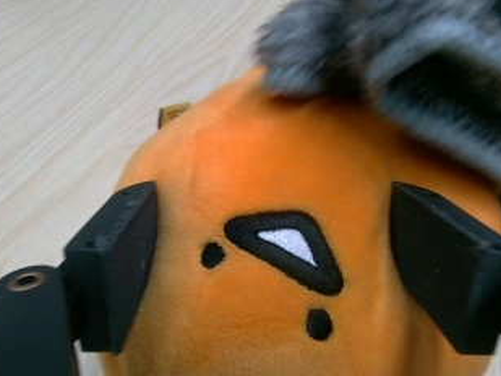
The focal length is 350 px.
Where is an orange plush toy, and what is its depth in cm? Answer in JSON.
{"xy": [276, 299], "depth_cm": 8.5}
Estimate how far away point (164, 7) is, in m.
0.350
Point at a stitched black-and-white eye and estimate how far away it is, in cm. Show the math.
Location: (281, 235)
Endpoints: (248, 215), (340, 270)
Apparent span = √((340 − 248)² + (270 − 215)²) = 107 px
Real span ≈ 2.6 cm
Distance from the camera = focal length × real span ÷ apparent span = 350 × 2.6 ÷ 107 = 8.5 cm
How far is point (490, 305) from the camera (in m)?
0.066
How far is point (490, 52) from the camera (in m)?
0.085
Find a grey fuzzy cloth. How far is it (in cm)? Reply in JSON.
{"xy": [412, 47], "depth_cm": 8.3}
